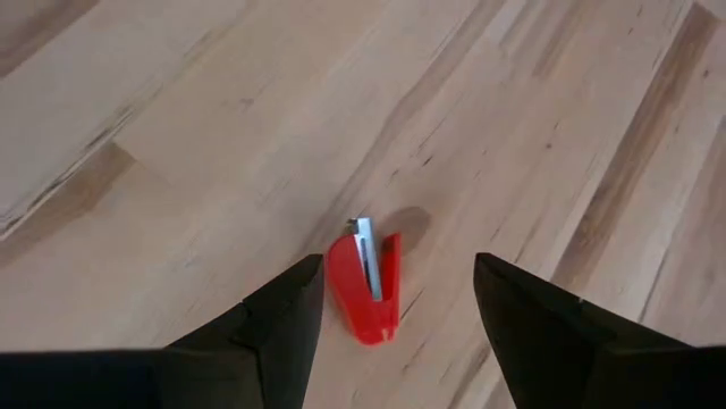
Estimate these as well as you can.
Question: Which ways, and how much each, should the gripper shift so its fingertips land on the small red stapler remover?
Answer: 1.3 cm to the left, 1.5 cm down and 1.6 cm forward, relative to the hand.

